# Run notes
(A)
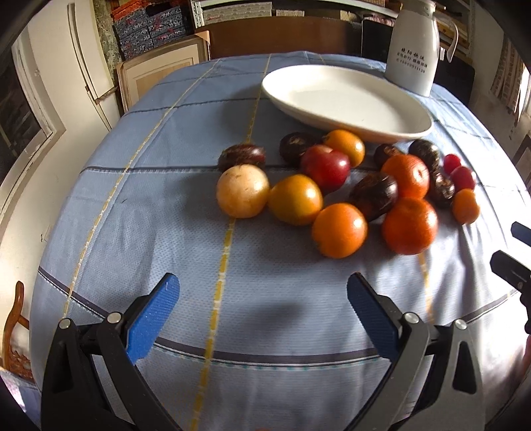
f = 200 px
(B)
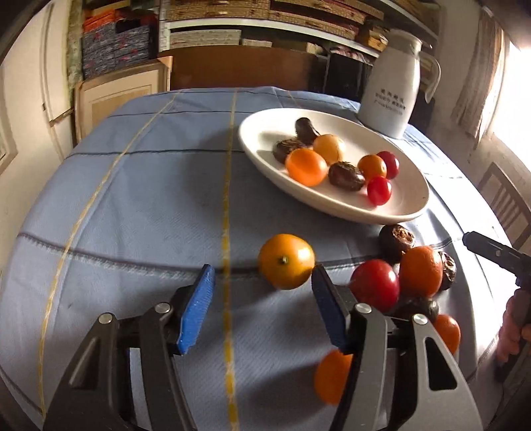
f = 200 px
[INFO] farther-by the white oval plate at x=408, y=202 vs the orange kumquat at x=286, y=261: 3.4 inches
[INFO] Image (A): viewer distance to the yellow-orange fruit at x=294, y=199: 5.2 inches
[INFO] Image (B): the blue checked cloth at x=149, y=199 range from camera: 7.1 inches
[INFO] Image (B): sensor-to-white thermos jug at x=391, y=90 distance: 13.2 inches
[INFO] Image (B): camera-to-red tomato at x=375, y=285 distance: 4.3 inches
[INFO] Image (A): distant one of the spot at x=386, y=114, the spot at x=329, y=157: the spot at x=386, y=114
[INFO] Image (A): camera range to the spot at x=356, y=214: 4.8 inches
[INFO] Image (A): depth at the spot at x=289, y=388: 3.6 inches
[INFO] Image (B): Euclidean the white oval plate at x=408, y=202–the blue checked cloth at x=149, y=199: 11.3 inches
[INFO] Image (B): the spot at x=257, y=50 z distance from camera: 32.7 inches
